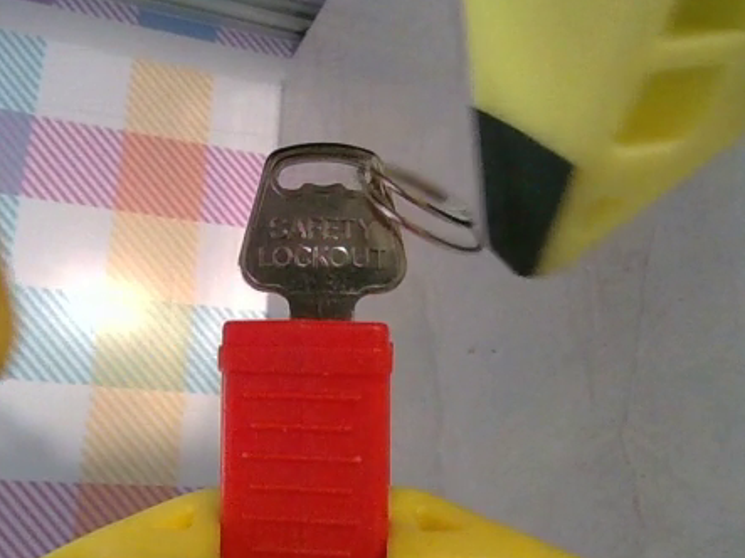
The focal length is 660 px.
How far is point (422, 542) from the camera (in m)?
0.075
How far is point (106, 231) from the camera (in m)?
0.655
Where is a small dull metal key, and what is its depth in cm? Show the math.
Pixel: (322, 252)
Opposite edges: (246, 231), (401, 231)
Size in pixels = 401 - 246 = 155 px
Physical size ≈ 2.2 cm
Depth = focal length * physical size / size in pixels = 660 * 2.2 / 155 = 9.4 cm
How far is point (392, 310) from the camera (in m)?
0.401
